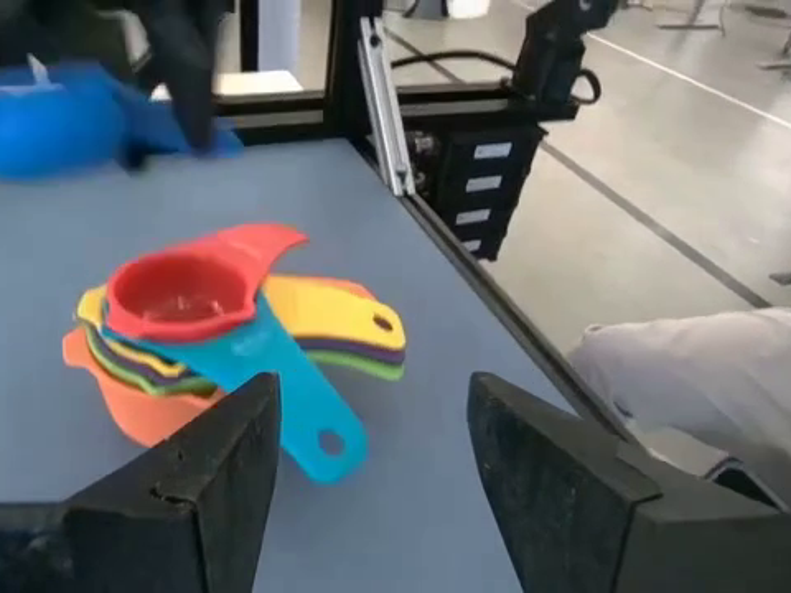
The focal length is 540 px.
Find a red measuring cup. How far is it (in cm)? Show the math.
Position in the image: (182, 290)
Edge pixels: (105, 319), (271, 266)
Apparent size = sqrt((271 - 105)**2 + (319 - 266)**2) = 174 px
Real size ~ 7.4 cm
Distance from the camera = focal length * real size / apparent size = 540 * 7.4 / 174 = 23.0 cm
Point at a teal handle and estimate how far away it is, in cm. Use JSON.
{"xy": [254, 348], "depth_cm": 20.8}
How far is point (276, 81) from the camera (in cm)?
58.1
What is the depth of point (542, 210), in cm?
204.5
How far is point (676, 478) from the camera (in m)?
0.064
